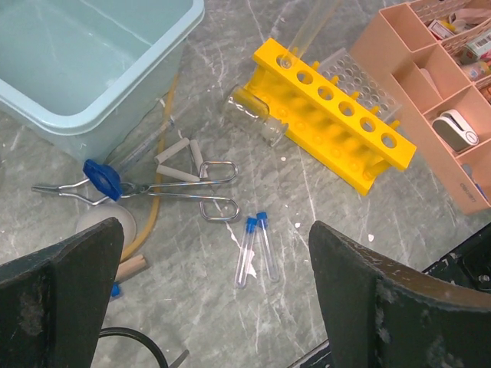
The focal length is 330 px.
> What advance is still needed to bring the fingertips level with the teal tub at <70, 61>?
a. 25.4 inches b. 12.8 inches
b. 12.8 inches
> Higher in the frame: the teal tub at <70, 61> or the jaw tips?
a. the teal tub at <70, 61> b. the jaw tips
a. the teal tub at <70, 61>
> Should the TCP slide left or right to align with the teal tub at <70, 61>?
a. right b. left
b. left
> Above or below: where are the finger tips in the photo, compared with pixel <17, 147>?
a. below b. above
a. below
